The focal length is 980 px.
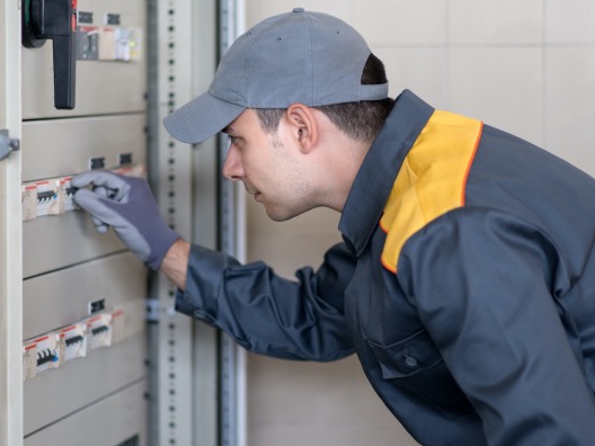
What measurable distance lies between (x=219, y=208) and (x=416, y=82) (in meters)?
0.54

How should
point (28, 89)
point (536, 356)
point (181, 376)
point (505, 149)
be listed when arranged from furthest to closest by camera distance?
point (181, 376) → point (28, 89) → point (505, 149) → point (536, 356)

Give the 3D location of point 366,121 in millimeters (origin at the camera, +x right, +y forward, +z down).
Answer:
(106, 1503, -156)

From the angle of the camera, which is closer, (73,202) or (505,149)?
(505,149)

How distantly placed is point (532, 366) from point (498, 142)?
371mm

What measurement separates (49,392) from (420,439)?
68 cm

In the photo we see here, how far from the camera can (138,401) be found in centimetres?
216

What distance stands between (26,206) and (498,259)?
2.76 feet

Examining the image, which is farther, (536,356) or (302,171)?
(302,171)

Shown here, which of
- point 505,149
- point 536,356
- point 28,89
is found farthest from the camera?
point 28,89

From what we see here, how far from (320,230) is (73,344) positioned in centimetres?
76

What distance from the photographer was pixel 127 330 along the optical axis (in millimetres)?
2072

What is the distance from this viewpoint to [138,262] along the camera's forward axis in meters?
2.11

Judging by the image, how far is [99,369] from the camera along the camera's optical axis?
1.97 meters

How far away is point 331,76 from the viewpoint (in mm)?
1477

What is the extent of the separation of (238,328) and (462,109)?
2.45ft

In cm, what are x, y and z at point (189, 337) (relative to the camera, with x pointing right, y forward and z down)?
(-24, 220, 26)

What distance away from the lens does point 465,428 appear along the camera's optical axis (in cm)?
152

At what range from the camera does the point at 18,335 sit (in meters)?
1.50

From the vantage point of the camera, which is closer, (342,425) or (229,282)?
(229,282)

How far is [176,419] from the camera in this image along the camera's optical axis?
7.27 feet

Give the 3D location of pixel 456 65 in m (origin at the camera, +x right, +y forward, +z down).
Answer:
(0.36, 2.23, -0.36)

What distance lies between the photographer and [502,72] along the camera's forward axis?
2.22 metres
